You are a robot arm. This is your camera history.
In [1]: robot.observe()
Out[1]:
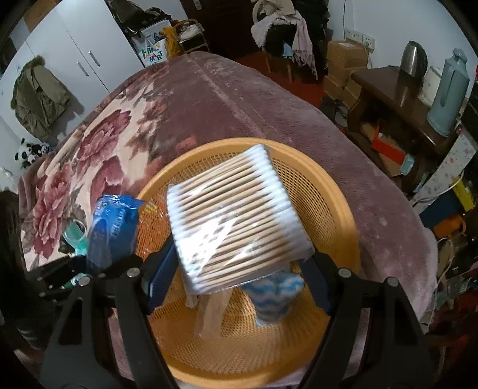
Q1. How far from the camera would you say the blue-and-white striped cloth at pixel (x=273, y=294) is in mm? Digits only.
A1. 156

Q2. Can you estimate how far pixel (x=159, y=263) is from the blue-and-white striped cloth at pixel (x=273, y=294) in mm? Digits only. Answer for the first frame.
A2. 123

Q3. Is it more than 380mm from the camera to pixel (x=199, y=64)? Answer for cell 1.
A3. yep

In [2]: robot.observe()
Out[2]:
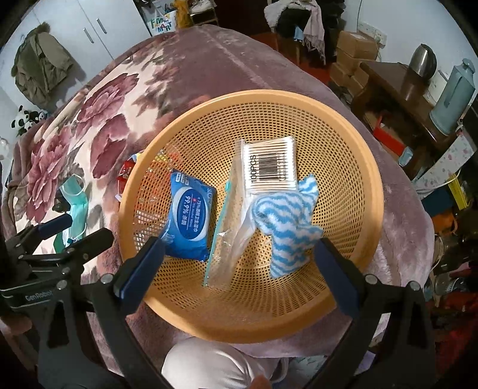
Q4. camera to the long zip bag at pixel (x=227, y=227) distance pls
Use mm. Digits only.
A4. 235

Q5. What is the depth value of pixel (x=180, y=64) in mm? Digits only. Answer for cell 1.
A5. 765

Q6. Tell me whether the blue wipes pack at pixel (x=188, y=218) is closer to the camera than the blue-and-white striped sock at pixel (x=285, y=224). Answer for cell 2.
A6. nope

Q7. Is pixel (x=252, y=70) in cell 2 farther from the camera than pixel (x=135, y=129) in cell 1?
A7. nope

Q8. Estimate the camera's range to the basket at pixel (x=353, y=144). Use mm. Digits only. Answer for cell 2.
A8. 146

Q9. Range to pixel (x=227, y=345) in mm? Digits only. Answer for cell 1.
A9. 165

